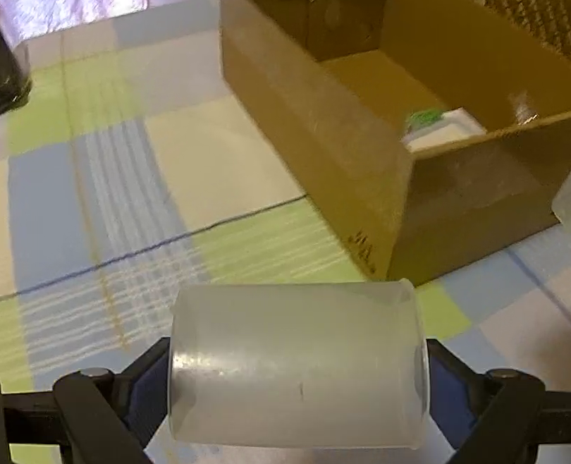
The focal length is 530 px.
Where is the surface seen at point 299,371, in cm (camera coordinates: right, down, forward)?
(0.3, 3.6, 13.4)

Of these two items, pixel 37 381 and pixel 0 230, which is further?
pixel 0 230

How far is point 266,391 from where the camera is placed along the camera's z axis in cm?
13.2

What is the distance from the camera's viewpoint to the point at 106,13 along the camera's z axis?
1463 mm

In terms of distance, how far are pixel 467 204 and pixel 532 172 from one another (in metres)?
0.063

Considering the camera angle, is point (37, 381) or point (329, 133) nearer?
point (37, 381)

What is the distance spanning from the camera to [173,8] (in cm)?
72.1

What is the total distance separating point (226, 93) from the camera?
1.828ft

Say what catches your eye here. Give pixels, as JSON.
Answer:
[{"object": "clear cup", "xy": [296, 363]}]

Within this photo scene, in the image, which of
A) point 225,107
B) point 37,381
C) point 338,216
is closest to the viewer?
point 37,381

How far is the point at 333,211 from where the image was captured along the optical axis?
15.85 inches

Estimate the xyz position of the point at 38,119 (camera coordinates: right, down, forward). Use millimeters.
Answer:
(-268, -120, 515)

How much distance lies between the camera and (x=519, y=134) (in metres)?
0.304

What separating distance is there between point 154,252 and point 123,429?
1.075 ft

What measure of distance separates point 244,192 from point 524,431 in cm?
38.5

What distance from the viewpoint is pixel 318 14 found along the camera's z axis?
56.0 centimetres

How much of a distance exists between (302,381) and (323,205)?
29.4 cm

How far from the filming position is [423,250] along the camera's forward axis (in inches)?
13.64
